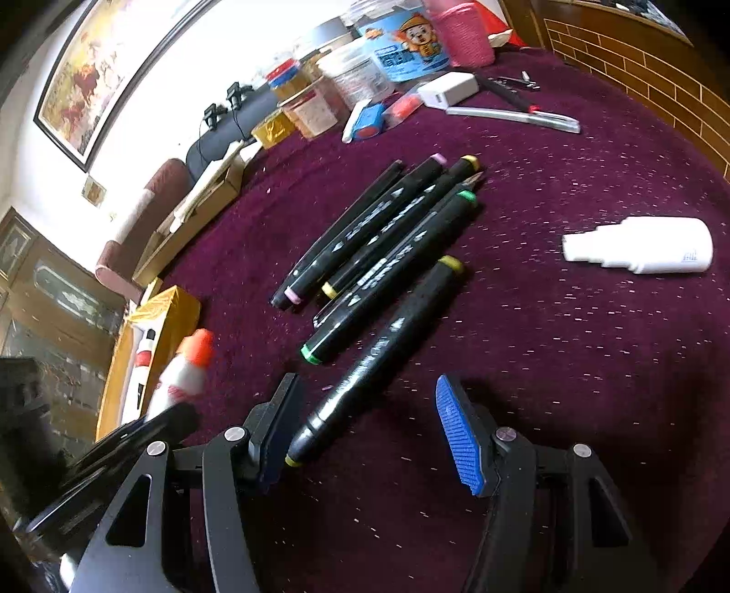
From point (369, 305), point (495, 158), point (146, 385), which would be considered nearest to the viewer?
point (369, 305)

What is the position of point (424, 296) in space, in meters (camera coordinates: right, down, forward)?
(0.030, -0.006, 0.142)

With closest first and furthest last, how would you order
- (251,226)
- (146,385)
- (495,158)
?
(495,158), (146,385), (251,226)

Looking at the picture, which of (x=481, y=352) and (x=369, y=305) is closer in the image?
(x=481, y=352)

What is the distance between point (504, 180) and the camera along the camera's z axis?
0.545ft

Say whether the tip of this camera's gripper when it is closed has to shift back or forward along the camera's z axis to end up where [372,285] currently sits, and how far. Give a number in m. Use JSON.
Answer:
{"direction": "forward", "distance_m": 0.029}

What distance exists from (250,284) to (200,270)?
5.98 inches

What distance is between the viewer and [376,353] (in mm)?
142

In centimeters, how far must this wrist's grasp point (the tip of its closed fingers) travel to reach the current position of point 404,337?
3.1

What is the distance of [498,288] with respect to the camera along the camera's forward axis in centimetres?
13.7

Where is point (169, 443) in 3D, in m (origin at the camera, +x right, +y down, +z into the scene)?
(-0.103, 0.071, 0.108)

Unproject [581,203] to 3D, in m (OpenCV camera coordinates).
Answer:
(0.135, -0.066, 0.129)

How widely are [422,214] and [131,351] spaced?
48.5 centimetres

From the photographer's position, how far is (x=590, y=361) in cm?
9.7

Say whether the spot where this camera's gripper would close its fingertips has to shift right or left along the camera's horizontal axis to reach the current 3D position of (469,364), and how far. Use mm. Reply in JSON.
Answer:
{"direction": "right", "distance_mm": 48}

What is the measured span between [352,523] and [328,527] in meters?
0.016

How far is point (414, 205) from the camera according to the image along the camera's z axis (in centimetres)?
17.3

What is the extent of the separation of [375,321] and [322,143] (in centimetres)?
30.0

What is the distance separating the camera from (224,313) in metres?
0.255

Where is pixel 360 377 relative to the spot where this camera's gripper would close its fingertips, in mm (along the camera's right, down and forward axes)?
(-4, -2, 11)

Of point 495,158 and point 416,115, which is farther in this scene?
point 416,115

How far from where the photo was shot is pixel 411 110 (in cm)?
26.9

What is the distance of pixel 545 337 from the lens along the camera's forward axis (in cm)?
11.3

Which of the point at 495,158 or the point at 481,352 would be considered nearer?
the point at 481,352

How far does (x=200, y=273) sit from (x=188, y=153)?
1.619 meters

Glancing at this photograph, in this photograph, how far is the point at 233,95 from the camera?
1074 millimetres

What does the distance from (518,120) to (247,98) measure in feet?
5.128
